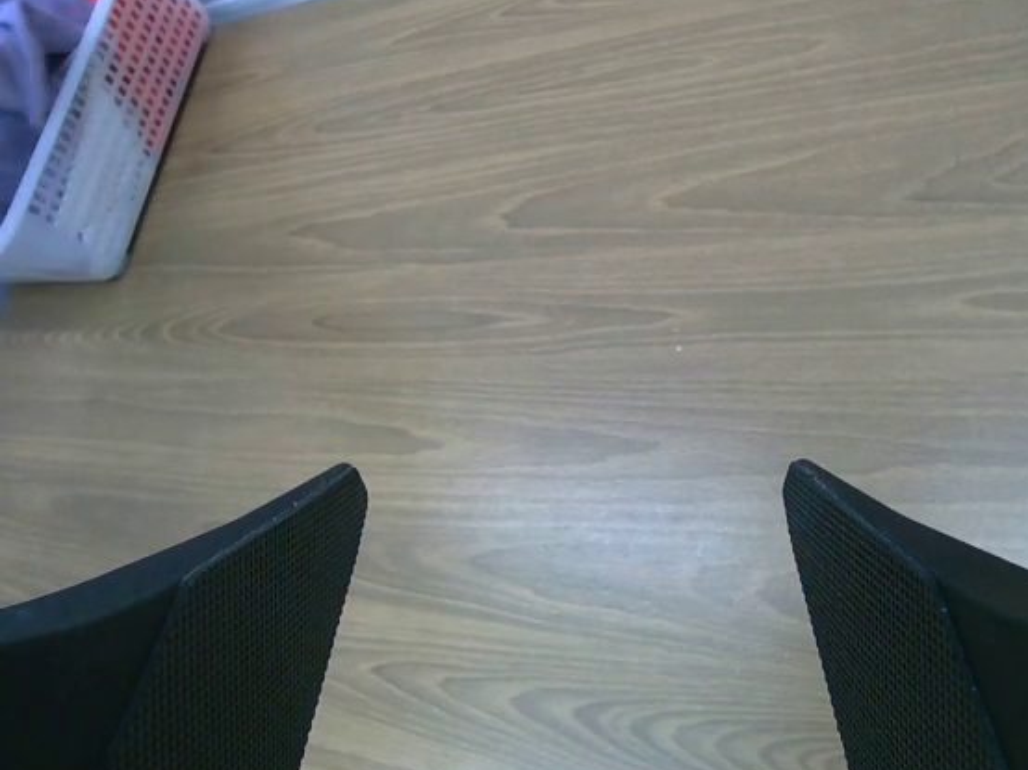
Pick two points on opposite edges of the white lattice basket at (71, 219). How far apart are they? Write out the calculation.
True span ≈ 9.7 cm
Edges: (58, 100), (164, 145)
Span in pixels = sqrt((164 - 58)^2 + (145 - 100)^2) = 115 px
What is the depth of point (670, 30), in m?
0.462
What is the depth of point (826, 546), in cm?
12.2
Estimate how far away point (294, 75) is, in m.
0.610
